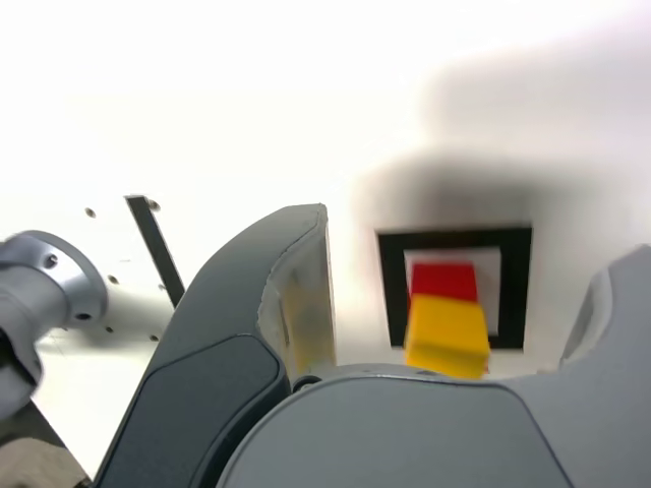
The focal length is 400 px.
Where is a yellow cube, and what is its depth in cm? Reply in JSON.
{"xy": [447, 333], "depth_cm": 21.5}
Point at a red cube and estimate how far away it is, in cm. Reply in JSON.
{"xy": [445, 281], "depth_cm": 25.3}
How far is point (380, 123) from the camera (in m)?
0.234
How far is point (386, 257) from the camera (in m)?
0.279
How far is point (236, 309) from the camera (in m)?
0.080
